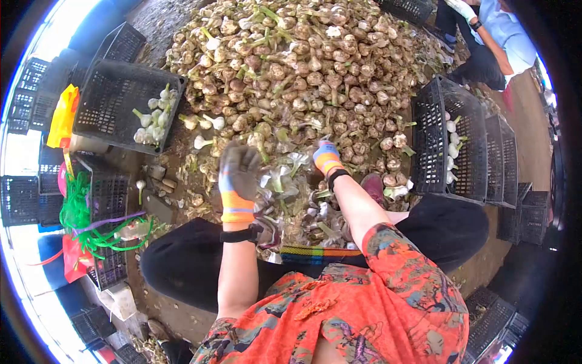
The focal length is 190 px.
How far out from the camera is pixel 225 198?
0.337 m

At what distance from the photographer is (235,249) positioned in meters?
0.320

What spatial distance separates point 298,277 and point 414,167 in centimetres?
62.0

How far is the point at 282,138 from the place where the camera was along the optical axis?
0.636 meters

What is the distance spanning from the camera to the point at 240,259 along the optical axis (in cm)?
31.4

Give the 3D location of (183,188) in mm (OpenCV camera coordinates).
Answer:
(-403, 28, 699)

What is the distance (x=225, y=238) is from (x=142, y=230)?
60.3 centimetres

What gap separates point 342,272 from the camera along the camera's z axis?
1.113ft

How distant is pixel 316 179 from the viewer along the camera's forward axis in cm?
67.0

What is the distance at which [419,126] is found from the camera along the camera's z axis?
0.582 m

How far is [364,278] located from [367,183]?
0.434m

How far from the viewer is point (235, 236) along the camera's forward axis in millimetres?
338

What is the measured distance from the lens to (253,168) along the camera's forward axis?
0.412 m

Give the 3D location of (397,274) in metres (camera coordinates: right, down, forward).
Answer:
(0.152, 0.121, 0.186)

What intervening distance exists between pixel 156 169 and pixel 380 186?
0.942 metres

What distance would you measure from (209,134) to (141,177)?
0.416 metres

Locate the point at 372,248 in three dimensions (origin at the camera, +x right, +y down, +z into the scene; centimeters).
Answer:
(14.6, 10.7, 26.1)
